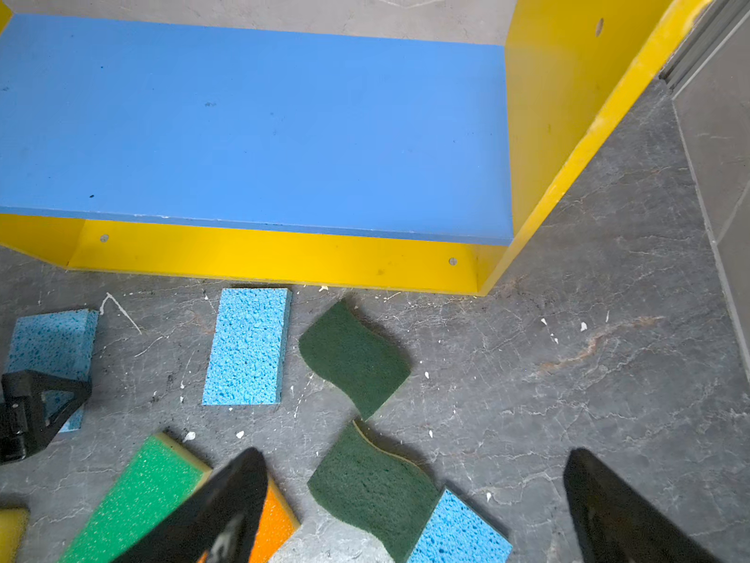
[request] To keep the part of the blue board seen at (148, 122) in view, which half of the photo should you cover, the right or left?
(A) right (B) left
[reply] (A) right
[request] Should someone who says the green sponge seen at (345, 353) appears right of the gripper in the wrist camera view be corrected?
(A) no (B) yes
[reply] (B) yes
